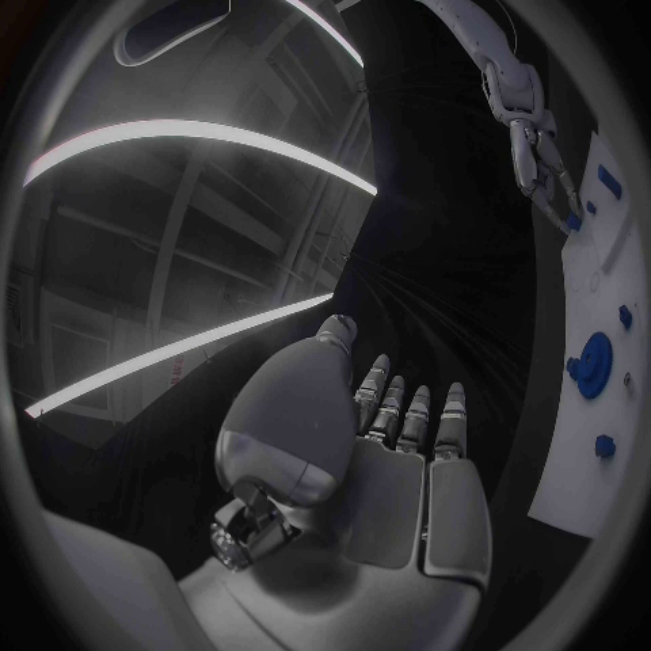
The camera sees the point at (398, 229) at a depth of 1.191 m.
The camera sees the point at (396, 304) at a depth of 1.057 m.
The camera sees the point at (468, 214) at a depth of 0.763 m.
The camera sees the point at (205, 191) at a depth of 1.313 m.
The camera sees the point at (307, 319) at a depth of 1.291 m.
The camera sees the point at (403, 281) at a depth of 1.128 m.
